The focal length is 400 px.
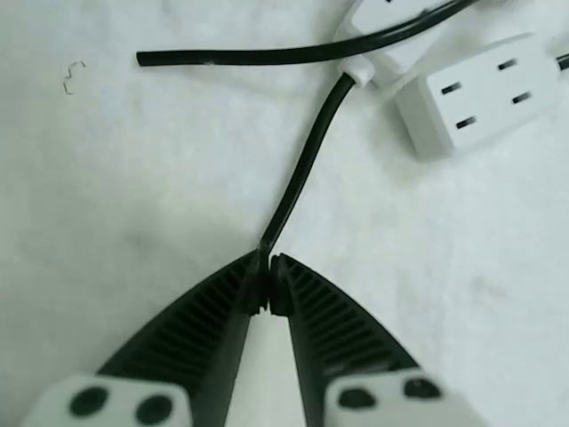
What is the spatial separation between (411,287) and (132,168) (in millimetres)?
105

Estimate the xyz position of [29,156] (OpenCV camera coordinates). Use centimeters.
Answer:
(-8.3, -1.7, 13.5)

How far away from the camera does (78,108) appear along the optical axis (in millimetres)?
137

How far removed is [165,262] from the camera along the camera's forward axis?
0.14 metres

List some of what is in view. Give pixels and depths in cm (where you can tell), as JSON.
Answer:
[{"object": "white two-prong plug", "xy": [399, 59], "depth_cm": 13.1}, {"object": "small bent wire scrap", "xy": [70, 75]}, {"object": "thin black cable", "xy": [297, 178]}, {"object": "white rectangular outlet block", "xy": [476, 93], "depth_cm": 12.8}, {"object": "white table", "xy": [133, 178], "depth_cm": 13.7}]

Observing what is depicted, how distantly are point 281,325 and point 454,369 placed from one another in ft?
0.21

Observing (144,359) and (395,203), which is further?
(395,203)

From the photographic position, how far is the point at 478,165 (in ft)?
0.48

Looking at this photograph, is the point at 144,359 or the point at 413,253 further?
the point at 413,253

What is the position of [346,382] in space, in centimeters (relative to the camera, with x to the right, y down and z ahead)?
(1.2, 3.2, 7.5)

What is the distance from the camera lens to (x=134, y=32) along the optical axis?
0.458 ft

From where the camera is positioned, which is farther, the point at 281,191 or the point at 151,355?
the point at 281,191

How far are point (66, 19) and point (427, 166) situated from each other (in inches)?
5.33

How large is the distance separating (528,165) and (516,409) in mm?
88

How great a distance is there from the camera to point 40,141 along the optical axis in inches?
5.32

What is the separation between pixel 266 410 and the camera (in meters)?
0.14

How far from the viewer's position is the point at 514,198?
0.483 ft

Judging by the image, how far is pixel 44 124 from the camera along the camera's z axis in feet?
0.44
